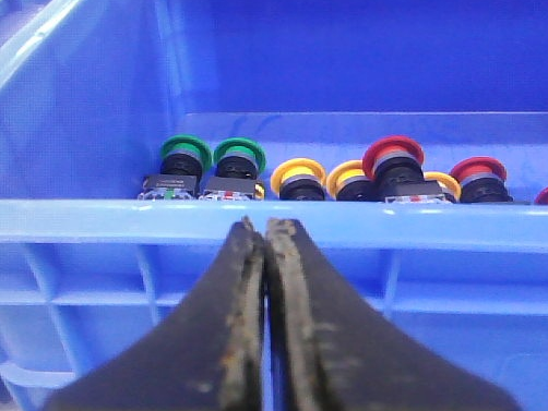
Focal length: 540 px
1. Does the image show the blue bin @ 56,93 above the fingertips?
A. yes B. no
A
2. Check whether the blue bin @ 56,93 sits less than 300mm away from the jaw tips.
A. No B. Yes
B
